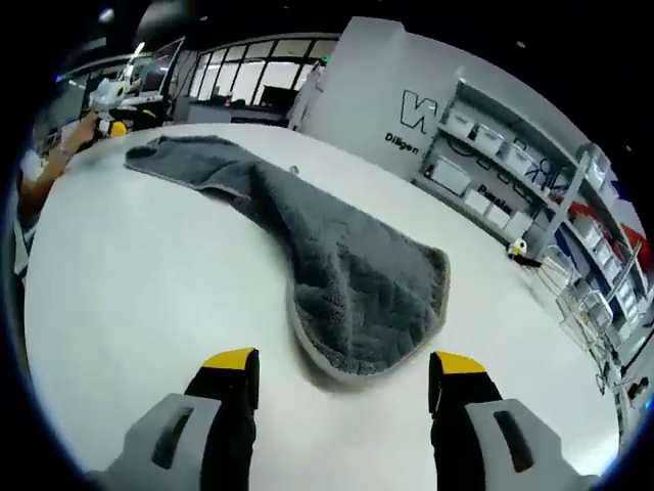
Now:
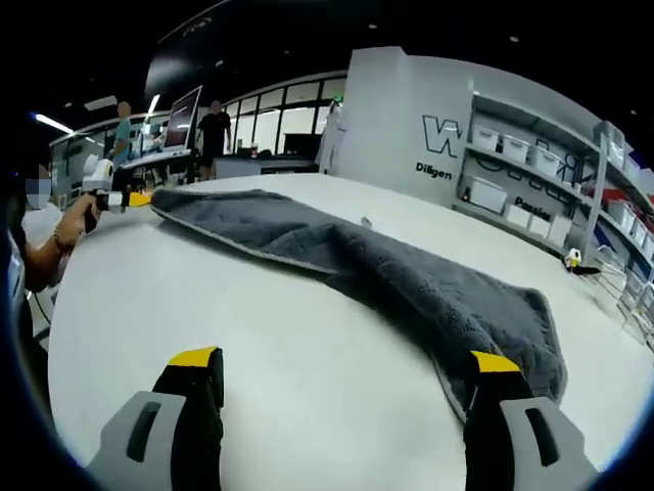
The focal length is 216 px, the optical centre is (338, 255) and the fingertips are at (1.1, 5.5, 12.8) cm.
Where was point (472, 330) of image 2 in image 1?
[324, 251]
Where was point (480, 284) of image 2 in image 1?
[379, 233]
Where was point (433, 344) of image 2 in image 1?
[296, 259]
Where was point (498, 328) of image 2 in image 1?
[360, 259]
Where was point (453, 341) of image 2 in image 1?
[304, 258]
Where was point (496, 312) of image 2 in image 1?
[380, 254]
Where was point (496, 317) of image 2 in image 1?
[376, 258]
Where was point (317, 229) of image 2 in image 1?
[243, 165]
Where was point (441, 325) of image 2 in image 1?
[299, 244]
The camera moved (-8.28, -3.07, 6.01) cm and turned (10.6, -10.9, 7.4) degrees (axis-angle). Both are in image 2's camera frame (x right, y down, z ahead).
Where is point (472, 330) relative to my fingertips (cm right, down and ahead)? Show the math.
Match in image 1: (324, 251)
Lens distortion: too large to triangulate
Depth by eye ≈ 13.3 cm
Right of the camera ≈ 10.1 cm
Down from the camera ≈ 5.7 cm
Offset = (right, down, depth) - fingertips = (10.1, 5.7, 13.3) - (1.1, 5.5, 12.8) = (9.0, 0.2, 0.5) cm
Between the fingers? no
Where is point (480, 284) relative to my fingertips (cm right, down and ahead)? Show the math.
Match in image 1: (379, 233)
Lens distortion: too large to triangulate
Depth by eye ≈ 26.5 cm
Right of the camera ≈ 20.9 cm
Down from the camera ≈ 4.3 cm
Offset = (right, down, depth) - fingertips = (20.9, 4.3, 26.5) - (1.1, 5.5, 12.8) = (19.8, -1.2, 13.7) cm
Between the fingers? no
